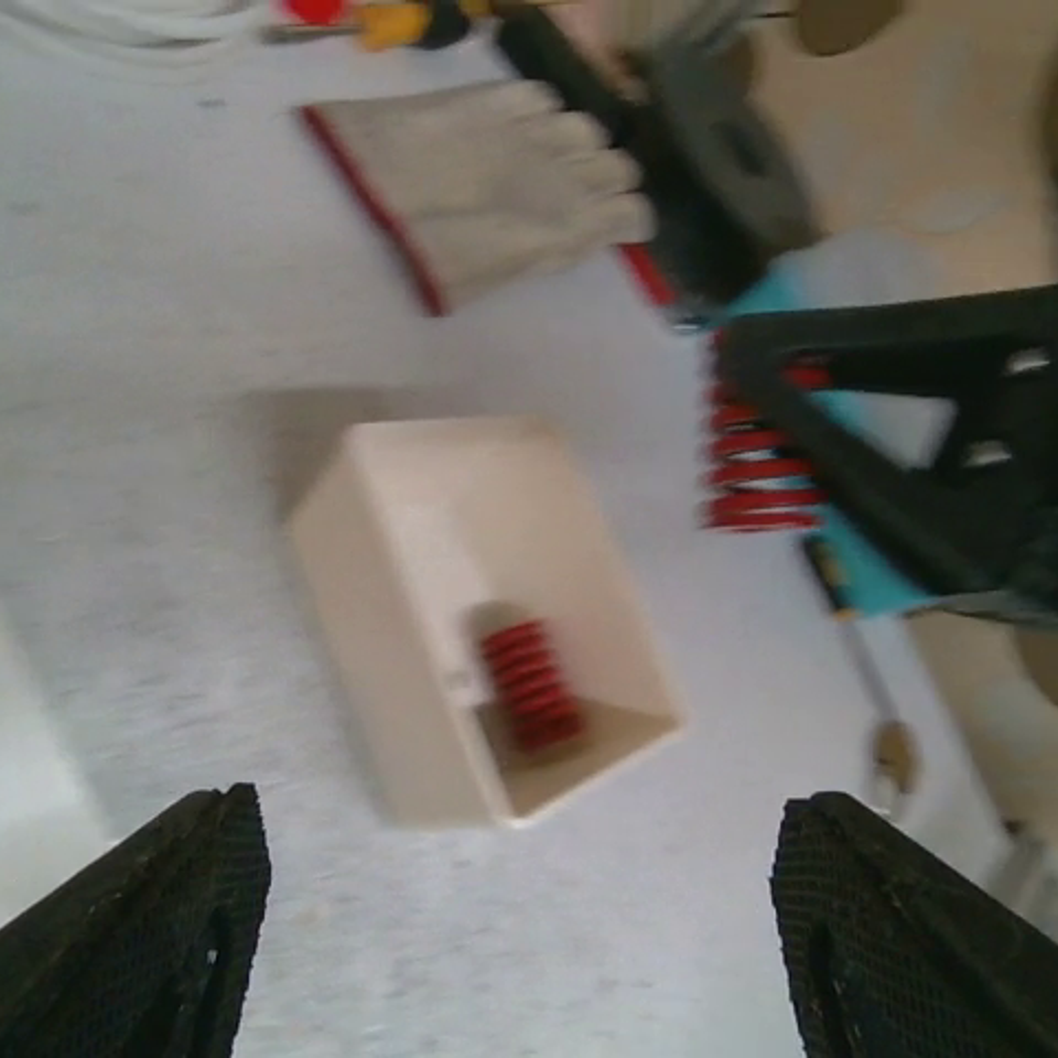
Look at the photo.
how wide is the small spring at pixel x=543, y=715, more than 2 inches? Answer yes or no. no
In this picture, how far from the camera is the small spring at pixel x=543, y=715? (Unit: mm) The small spring at pixel x=543, y=715 sits about 359 millimeters away.
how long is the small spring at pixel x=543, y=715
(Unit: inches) close to 2.0 inches
